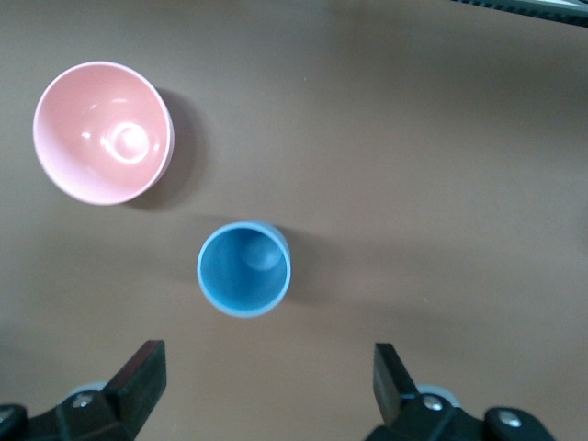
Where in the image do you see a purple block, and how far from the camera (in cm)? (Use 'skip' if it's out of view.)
skip
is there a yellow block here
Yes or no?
no
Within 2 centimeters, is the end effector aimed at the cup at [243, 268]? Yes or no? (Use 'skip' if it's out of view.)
no
